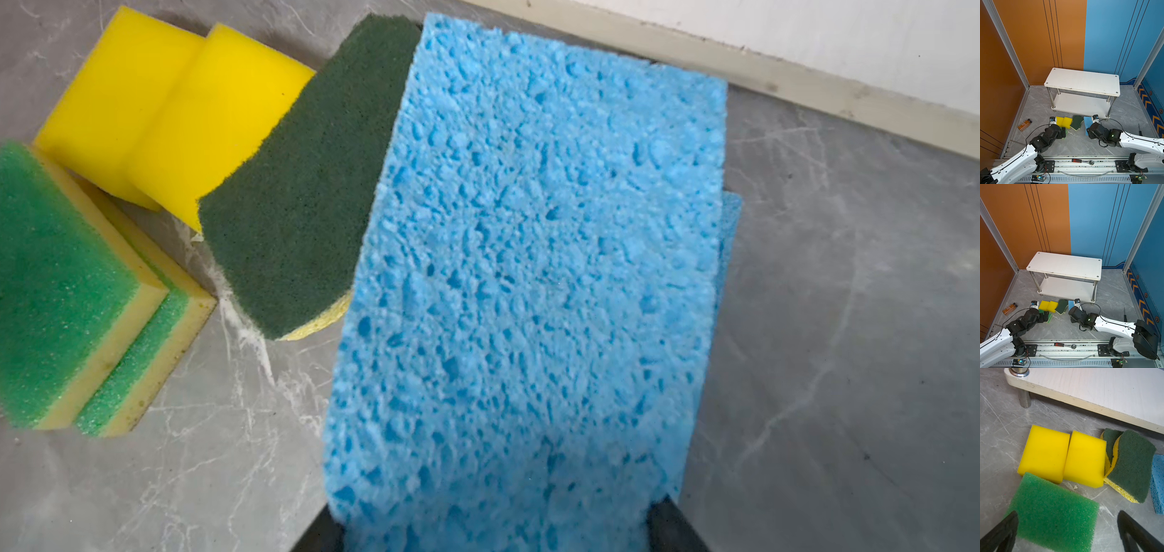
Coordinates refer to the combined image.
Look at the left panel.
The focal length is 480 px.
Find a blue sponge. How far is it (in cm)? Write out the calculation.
Pixel: (536, 268)
Edge pixels: (345, 323), (701, 389)
Size in the image = sqrt((701 - 345)^2 + (389 - 323)^2) = 362 px
True size: about 7.1 cm
Distance from the camera = focal length * true size / size in the image = 480 * 7.1 / 362 = 9.4 cm
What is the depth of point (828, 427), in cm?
16.7
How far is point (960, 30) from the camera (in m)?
0.13
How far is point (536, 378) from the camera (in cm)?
9.2
